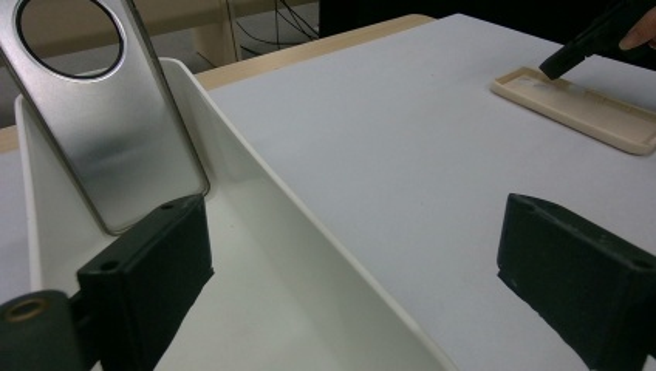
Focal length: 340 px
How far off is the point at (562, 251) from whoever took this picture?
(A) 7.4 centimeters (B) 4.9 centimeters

A

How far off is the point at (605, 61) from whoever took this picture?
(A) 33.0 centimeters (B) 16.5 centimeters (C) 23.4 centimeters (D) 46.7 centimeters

D

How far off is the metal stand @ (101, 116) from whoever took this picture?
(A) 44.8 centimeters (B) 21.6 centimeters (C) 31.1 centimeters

B

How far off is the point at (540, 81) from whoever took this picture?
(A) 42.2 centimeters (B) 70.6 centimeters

A

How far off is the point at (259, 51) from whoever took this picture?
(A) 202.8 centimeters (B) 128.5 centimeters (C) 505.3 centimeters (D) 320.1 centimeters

A

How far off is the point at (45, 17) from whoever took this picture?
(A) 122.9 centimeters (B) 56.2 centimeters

A

